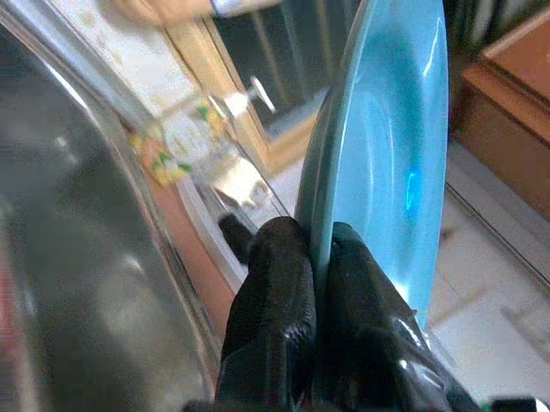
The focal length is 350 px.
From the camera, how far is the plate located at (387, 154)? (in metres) 0.191 m
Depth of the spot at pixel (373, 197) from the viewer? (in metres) 0.186 m
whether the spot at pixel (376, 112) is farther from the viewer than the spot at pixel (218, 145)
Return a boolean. False
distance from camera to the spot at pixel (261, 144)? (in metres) 0.783 m
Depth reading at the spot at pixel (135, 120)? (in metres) 0.455 m
